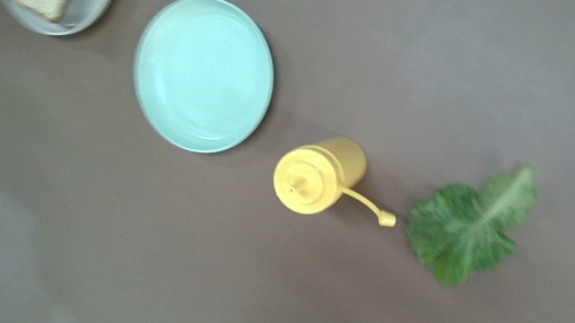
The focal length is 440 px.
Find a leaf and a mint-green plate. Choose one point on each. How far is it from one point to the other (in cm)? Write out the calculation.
Leaf: at (456, 236), depth ≈ 52.0 cm
Mint-green plate: at (203, 60), depth ≈ 58.3 cm
Gap across the image ≈ 39.4 cm
Depth gap = 58.3 - 52.0 = 6.3 cm
Distance = sqrt(gap across the image^2 + depth gap^2) = sqrt(39.4^2 + 6.3^2) = 39.9 cm
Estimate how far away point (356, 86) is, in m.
0.542
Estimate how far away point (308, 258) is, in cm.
59.3
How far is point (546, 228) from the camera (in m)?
0.510
